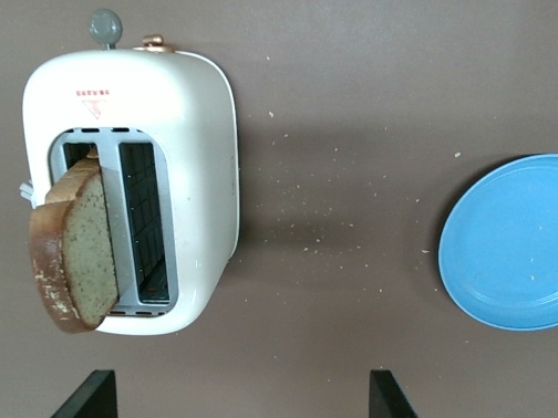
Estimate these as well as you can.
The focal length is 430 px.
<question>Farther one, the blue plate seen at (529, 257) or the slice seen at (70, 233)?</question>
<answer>the blue plate</answer>
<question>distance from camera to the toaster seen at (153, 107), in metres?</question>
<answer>0.289 metres</answer>
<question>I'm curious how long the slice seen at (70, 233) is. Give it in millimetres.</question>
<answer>102 millimetres</answer>
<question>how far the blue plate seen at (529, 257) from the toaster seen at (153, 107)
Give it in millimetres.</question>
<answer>420 millimetres</answer>
